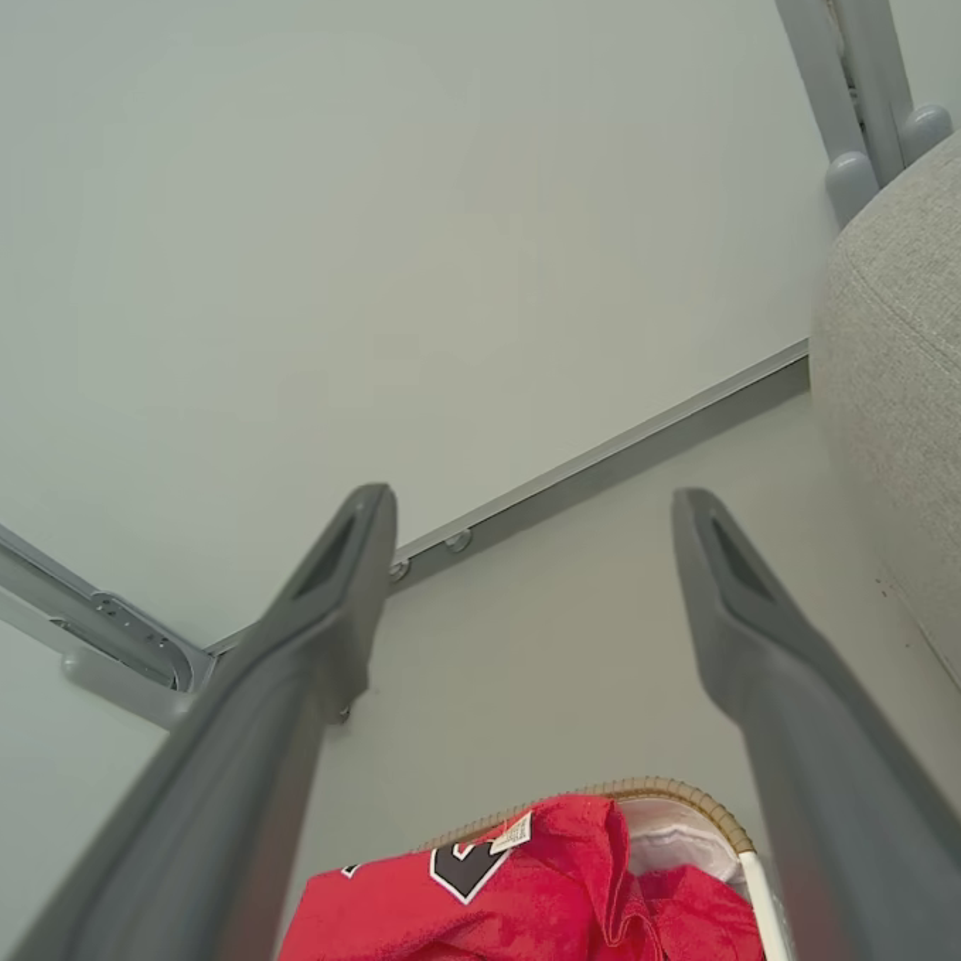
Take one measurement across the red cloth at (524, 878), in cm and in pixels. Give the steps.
True size ≈ 25.5 cm
Opposite edges: (314, 878), (712, 878)
Size in the image = 712 − 314 = 398 px
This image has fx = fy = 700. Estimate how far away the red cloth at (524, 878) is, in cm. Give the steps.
Depth = focal length × true size ÷ size in the image = 700 × 25.5 ÷ 398 = 44.8 cm
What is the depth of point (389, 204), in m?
0.628
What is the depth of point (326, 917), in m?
0.432
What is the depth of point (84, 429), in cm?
77.0
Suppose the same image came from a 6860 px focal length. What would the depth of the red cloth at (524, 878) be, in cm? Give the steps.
Depth = focal length × true size ÷ size in the image = 6860 × 25.5 ÷ 398 = 439.5 cm
